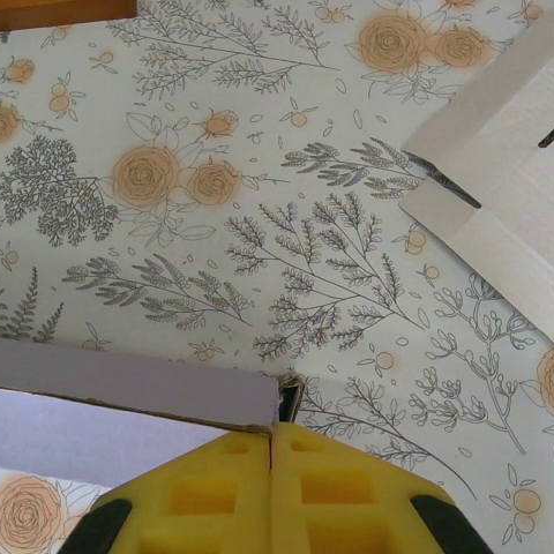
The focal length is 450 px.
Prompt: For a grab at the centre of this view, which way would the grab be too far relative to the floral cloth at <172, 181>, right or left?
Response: right

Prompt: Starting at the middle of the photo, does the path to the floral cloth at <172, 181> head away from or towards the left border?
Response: towards

